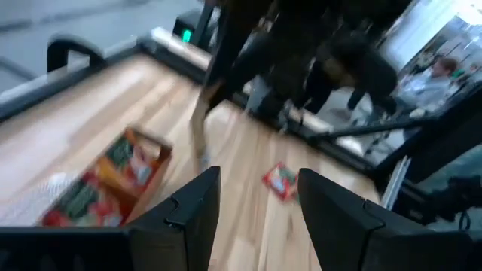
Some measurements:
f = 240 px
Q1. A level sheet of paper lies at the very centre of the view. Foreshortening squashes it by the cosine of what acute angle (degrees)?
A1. 54

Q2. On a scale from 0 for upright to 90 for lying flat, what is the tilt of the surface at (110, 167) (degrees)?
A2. 61

